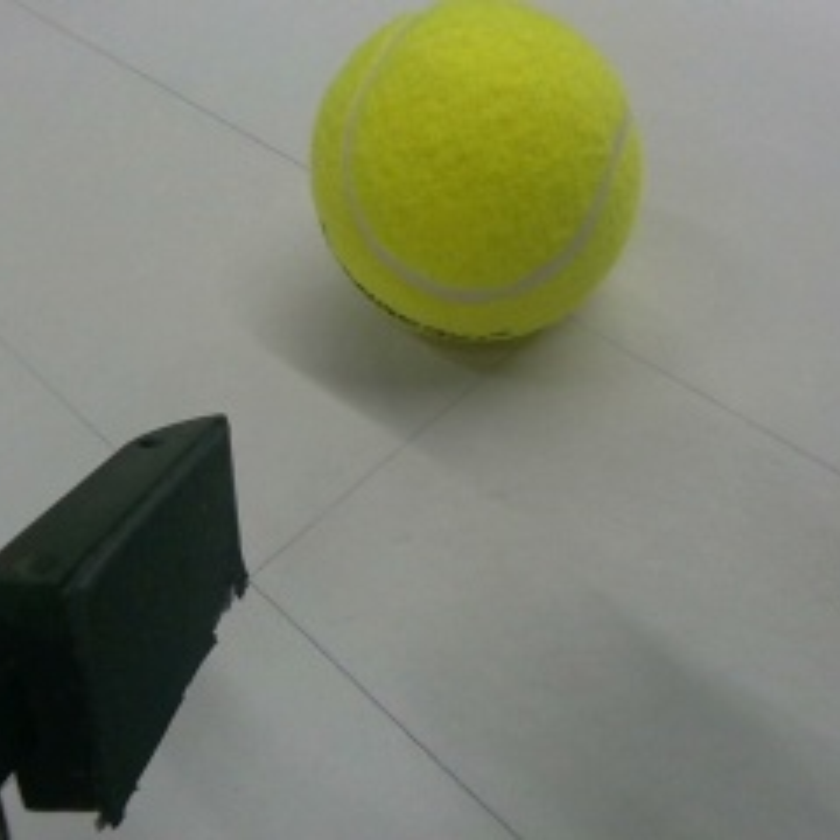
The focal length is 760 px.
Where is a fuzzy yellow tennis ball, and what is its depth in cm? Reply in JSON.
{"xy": [474, 145], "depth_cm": 13.1}
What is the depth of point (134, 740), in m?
0.070
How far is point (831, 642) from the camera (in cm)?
13.1
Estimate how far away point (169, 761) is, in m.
0.118
